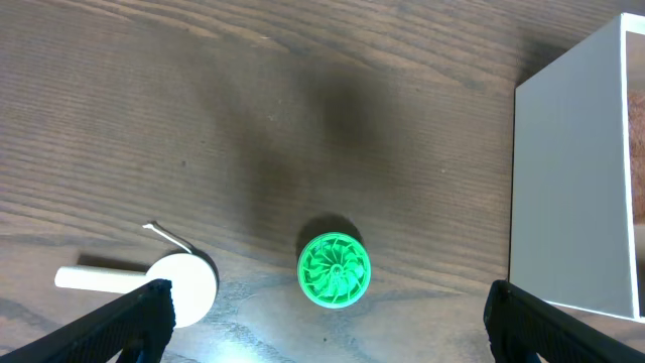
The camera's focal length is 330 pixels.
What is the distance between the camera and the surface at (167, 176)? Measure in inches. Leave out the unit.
9.9
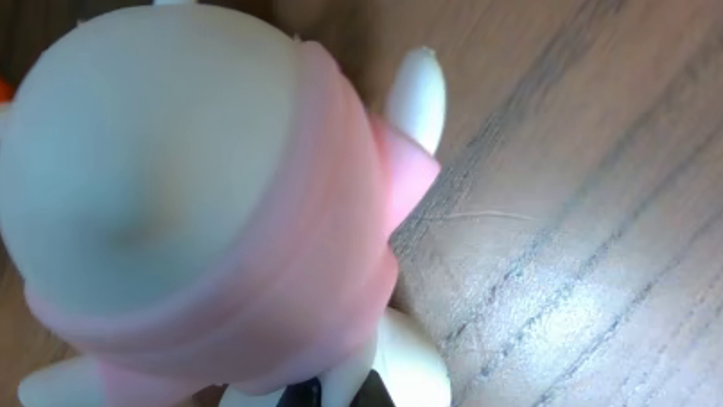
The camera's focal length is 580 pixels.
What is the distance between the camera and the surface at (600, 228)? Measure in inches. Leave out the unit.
4.8
